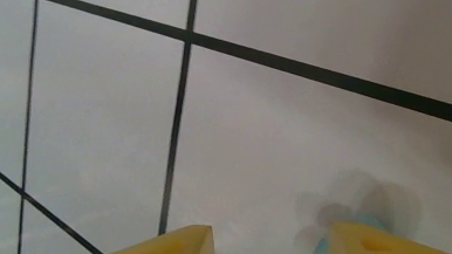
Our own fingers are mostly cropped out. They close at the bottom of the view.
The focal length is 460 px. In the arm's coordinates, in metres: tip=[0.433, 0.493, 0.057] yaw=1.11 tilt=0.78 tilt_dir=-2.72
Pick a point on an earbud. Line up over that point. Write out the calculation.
Earbud: pixel (375, 208)
Where the gripper would land: (352, 205)
Error right in the image ≈ 0.006 m
Error up in the image ≈ 0.000 m
Image right, in the arm's axes = (cos(yaw), sin(yaw)) = (cos(1.11), sin(1.11)) = (0.445, 0.896)
Image up, in the arm's axes = (-sin(yaw), cos(yaw)) = (-0.896, 0.445)
Move = error right · image right + error up · image up = 0.006 · (0.445, 0.896) + 0.000 · (-0.896, 0.445) = (0.003, 0.005) m
Goal = tip + move = (0.433, 0.493) + (0.003, 0.005) = (0.436, 0.498) m
Length of the move = √(0.003² + 0.005²) = 0.006 m
Already lined up (within 0.02 m)? 0.006 < 0.02, so yes
